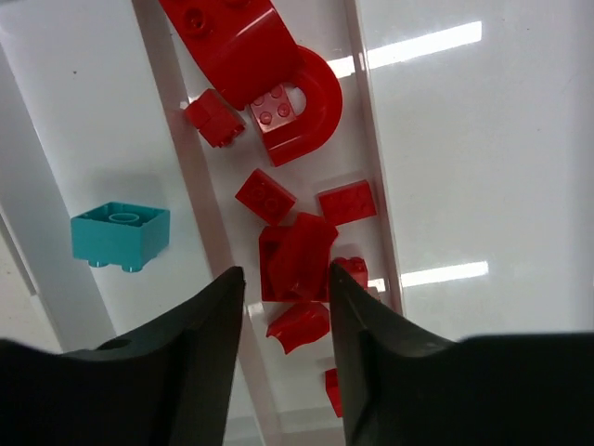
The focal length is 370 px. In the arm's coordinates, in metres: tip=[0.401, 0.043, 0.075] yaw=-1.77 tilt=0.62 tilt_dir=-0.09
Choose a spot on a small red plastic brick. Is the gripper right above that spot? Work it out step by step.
Small red plastic brick: pixel (347, 203)
Going straight down, the gripper lands at: (290, 259)
Error right in the image: about 0.026 m
Error up in the image: about 0.023 m
Image right, in the arm's axes = (cos(yaw), sin(yaw)) = (cos(-1.77), sin(-1.77)) = (-0.198, -0.980)
Image up, in the arm's axes = (-sin(yaw), cos(yaw)) = (0.980, -0.198)
Move = error right * image right + error up * image up = 0.026 * (-0.198, -0.980) + 0.023 * (0.980, -0.198) = (0.017, -0.030) m
Goal = tip + move = (0.401, 0.043) + (0.017, -0.030) = (0.418, 0.013) m
Distance to move = sqrt(0.017^2 + (-0.030)^2) = 0.034 m
Lined up (within 0.02 m)? 0.034 >= 0.02, so no
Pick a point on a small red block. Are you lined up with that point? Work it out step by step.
Small red block: pixel (303, 324)
Going straight down, the gripper lands at: (290, 259)
Error right in the image: about 0.004 m
Error up in the image: about -0.041 m
Image right, in the arm's axes = (cos(yaw), sin(yaw)) = (cos(-1.77), sin(-1.77)) = (-0.198, -0.980)
Image up, in the arm's axes = (-sin(yaw), cos(yaw)) = (0.980, -0.198)
Move = error right * image right + error up * image up = 0.004 * (-0.198, -0.980) + (-0.041) * (0.980, -0.198) = (-0.041, 0.004) m
Goal = tip + move = (0.401, 0.043) + (-0.041, 0.004) = (0.360, 0.047) m
Distance to move = sqrt((-0.041)^2 + 0.004^2) = 0.041 m
Lined up (within 0.02 m)? 0.041 >= 0.02, so no
